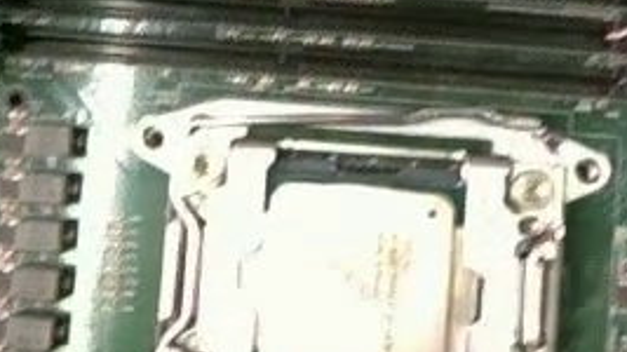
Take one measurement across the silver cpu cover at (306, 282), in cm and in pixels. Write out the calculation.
Actual size ≈ 8.2 cm
Endpoints: (165, 272), (556, 302)
Size in pixels = √((556 − 165)² + (302 − 272)²) = 392 px
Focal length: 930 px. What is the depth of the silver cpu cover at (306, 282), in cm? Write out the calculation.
Distance from the camera = focal length × actual size ÷ size in pixels = 930 × 8.2 ÷ 392 = 19.5 cm
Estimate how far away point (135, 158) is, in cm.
20.5
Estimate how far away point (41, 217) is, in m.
0.201
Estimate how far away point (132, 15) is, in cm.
20.5
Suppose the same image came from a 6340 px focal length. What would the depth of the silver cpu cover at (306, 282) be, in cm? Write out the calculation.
Distance from the camera = focal length × actual size ÷ size in pixels = 6340 × 8.2 ÷ 392 = 132.6 cm
